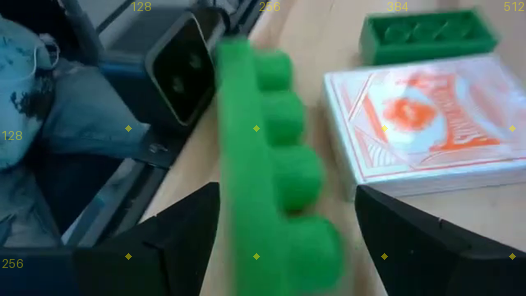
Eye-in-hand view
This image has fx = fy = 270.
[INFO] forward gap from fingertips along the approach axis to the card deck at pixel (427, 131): 20 millimetres
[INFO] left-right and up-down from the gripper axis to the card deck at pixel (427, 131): 64 millimetres to the right, then 21 millimetres up
